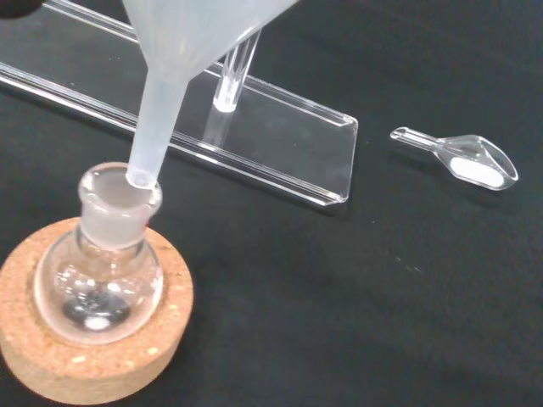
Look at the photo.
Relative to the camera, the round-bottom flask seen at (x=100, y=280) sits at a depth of 19 centimeters.
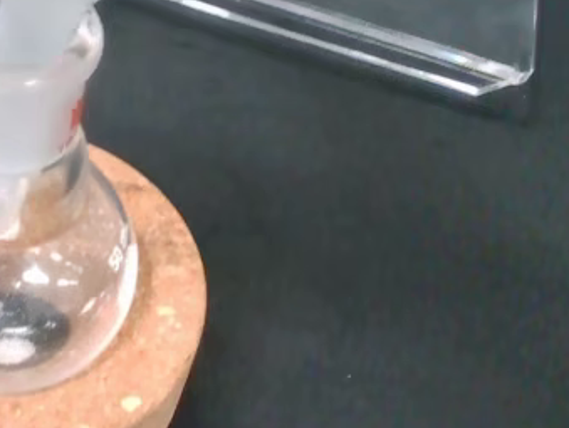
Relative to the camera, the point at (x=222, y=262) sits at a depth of 24 centimeters.
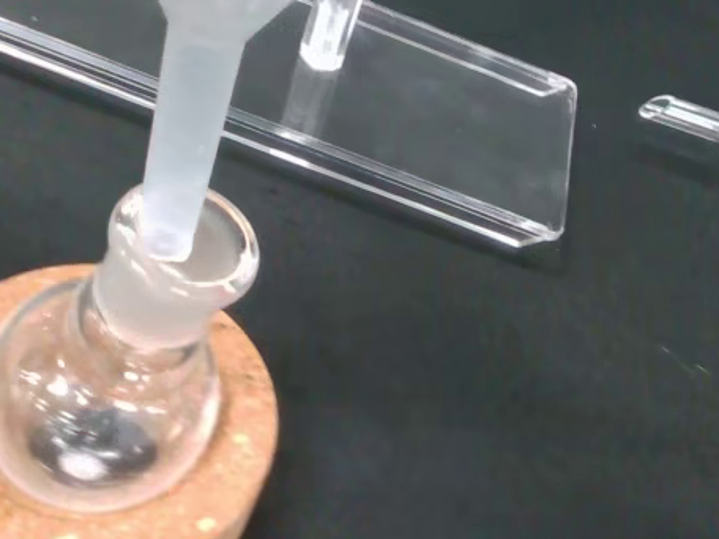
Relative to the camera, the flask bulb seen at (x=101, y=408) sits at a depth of 19 centimeters.
